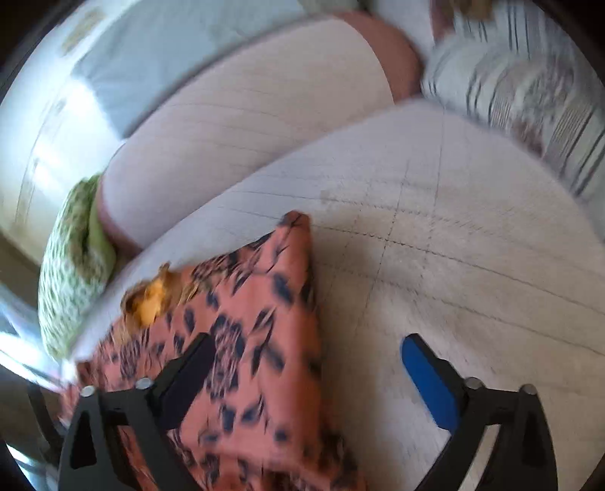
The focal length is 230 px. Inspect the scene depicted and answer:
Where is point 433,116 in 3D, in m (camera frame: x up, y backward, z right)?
(0.232, -0.268, 0.202)

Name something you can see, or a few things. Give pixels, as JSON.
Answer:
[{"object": "striped pillow", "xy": [529, 87]}]

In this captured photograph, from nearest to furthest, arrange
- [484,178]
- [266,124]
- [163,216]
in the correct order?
[484,178] → [266,124] → [163,216]

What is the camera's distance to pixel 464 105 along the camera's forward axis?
0.21 m

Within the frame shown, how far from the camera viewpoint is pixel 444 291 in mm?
149

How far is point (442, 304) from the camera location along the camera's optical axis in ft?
0.47

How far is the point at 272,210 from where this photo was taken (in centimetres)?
28.6

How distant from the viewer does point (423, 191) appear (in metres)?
0.20

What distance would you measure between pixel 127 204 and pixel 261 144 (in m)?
0.32

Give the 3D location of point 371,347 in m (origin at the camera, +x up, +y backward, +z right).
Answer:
(-0.059, -0.152, 0.048)

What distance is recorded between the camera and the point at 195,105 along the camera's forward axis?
31.1 cm

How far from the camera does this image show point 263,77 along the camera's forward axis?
29.1 centimetres

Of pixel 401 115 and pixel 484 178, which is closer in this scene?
pixel 484 178

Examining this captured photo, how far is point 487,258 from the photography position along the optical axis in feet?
0.47

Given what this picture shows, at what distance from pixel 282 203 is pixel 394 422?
0.26m

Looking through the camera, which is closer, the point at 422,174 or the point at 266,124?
the point at 422,174

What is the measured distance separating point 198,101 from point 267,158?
177 mm

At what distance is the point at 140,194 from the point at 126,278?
18.3 centimetres
